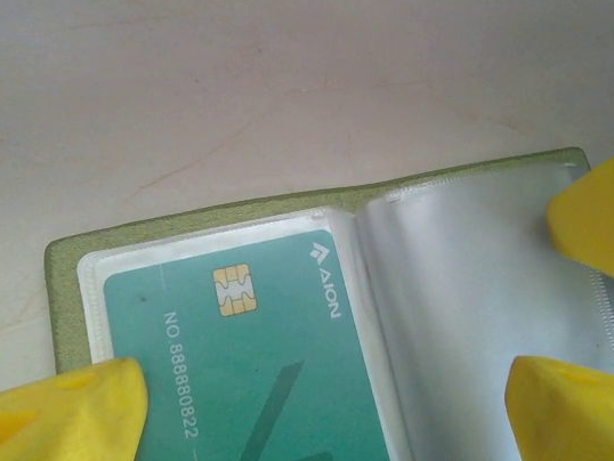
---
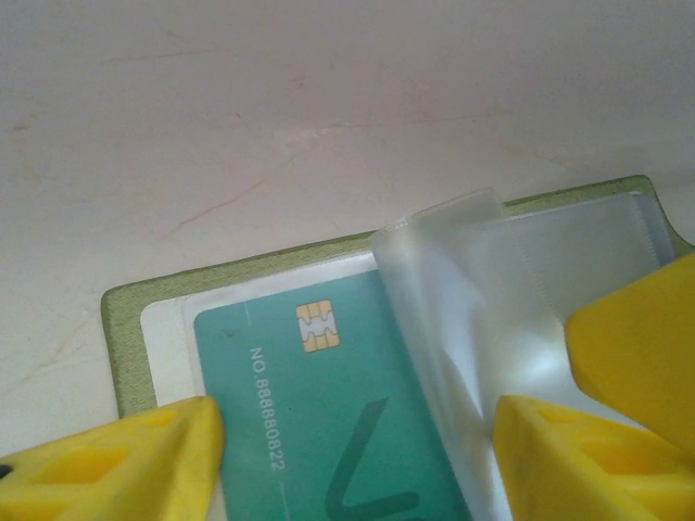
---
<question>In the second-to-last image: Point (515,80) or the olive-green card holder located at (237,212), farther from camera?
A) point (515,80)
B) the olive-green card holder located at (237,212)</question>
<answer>A</answer>
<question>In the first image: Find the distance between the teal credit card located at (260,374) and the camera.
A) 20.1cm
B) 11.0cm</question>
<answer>B</answer>
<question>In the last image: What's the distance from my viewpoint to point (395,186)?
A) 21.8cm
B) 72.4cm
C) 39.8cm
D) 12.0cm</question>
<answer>D</answer>
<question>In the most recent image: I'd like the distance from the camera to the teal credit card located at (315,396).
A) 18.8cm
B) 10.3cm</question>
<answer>B</answer>
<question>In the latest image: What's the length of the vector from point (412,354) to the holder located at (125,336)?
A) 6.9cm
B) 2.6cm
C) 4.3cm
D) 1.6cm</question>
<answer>A</answer>
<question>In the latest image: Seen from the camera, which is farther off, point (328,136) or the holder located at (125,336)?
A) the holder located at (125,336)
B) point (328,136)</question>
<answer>B</answer>
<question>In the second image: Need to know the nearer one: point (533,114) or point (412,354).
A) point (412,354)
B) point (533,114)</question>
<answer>A</answer>
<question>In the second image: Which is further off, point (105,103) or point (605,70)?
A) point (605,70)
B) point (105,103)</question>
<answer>A</answer>
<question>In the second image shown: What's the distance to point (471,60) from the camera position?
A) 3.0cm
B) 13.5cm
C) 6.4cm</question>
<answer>B</answer>
